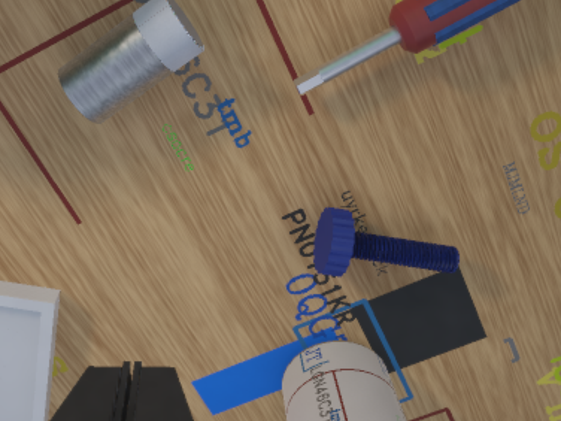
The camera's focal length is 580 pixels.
End effector frame, image vertical: up or down toward the battery?
Up
End effector frame, image vertical: up or down toward the screwdriver?
Up
sideways move needed to align with the screwdriver?
9.7 cm right
For the battery, what's the left/right correction for the gripper?
1.2 cm left
